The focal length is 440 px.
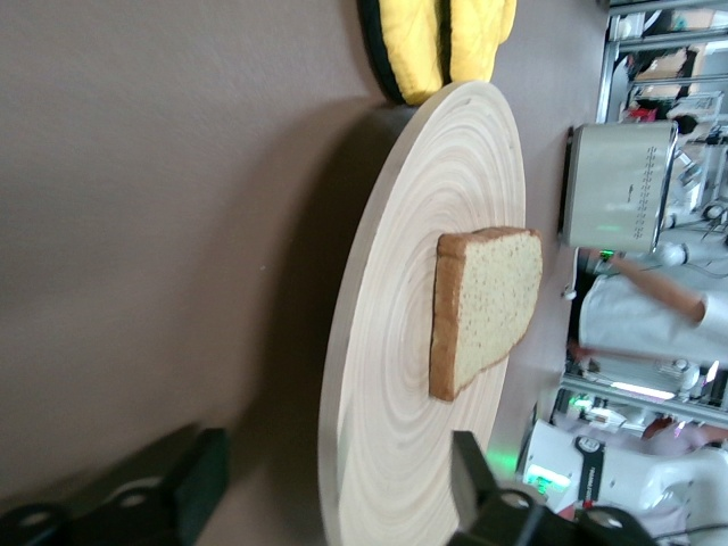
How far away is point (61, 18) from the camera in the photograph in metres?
0.100

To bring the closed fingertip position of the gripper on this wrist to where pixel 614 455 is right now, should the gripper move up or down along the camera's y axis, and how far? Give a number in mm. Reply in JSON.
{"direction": "down", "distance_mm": 286}

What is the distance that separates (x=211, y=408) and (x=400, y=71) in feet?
0.555

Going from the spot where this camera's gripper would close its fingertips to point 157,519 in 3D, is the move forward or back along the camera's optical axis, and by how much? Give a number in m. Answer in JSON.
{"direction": "back", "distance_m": 0.064}

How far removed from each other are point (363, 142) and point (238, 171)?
83 mm

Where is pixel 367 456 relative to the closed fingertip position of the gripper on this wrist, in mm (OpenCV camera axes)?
(11, 27, 54)

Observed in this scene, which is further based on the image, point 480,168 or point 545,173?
point 545,173

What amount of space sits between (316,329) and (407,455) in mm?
127

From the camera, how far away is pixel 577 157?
848mm

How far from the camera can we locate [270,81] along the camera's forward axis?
6.21 inches

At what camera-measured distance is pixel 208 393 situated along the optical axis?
0.152m

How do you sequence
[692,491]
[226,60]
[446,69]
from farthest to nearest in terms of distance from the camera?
[692,491] → [446,69] → [226,60]

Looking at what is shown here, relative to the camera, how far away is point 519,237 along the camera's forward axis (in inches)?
13.61

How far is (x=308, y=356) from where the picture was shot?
20.0 centimetres

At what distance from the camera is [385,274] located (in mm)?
213

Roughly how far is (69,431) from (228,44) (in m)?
0.122

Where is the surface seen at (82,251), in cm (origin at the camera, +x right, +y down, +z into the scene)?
(-7.2, -0.7, 11.0)

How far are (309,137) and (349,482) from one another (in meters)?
0.146

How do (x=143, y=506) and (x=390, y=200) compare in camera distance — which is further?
(x=390, y=200)

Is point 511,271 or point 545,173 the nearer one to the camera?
point 511,271

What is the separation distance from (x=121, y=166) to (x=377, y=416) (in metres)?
0.169

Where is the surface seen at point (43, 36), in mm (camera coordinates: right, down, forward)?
(-72, -54, 97)

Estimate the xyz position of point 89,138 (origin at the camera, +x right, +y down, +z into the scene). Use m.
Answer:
(-0.069, -0.035, 0.108)

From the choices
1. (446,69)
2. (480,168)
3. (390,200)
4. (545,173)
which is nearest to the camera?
(390,200)

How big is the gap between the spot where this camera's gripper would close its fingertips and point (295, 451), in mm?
47

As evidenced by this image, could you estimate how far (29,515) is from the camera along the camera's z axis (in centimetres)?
9.9

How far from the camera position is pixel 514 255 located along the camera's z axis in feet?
1.136
